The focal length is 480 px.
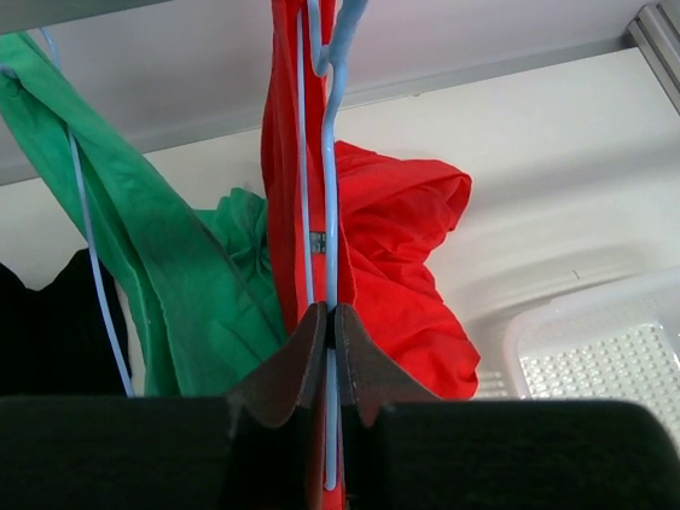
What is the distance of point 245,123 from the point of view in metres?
0.629

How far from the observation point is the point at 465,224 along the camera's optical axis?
58.5 cm

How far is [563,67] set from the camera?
0.663 m

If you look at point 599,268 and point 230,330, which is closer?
point 230,330

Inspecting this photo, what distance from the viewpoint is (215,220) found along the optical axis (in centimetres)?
55.6

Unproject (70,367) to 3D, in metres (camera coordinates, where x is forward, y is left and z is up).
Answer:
(0.500, 0.288, -0.121)

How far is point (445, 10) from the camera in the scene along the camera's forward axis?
0.559 meters

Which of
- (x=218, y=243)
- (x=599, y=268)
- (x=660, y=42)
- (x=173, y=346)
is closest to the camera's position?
(x=173, y=346)

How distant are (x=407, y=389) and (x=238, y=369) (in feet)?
1.313

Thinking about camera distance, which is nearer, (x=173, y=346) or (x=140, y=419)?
(x=140, y=419)

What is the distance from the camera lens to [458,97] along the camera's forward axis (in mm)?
644

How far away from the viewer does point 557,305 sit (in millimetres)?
450

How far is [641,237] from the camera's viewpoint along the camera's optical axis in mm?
584

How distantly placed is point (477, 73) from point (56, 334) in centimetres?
62.8

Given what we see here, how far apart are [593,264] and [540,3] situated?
33.0cm

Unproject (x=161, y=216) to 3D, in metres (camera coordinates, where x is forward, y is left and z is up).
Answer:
(0.353, 0.134, 0.028)

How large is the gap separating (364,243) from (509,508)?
0.492m

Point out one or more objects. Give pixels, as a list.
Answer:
- light blue hanger [332,203]
